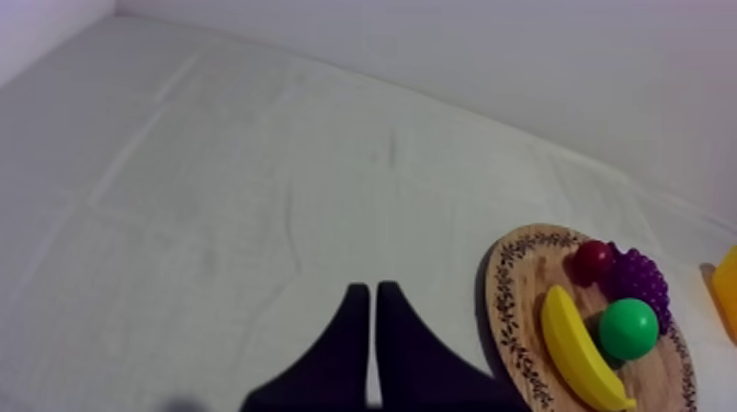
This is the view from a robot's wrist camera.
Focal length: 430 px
The depth of the spot at pixel x=637, y=238 is 57.5 cm.
The camera's distance to the spot at pixel x=190, y=237 comes out to 34.9 cm.
Measured point to point, the spot at pixel x=709, y=215 and the spot at pixel x=712, y=34 are 43.3 cm apart.
From where the picture was taken, the spot at pixel x=263, y=90 is about 55.5 cm away.
A straight line from the spot at pixel x=518, y=63 to the spot at pixel x=124, y=236 would be 61.8 cm long.
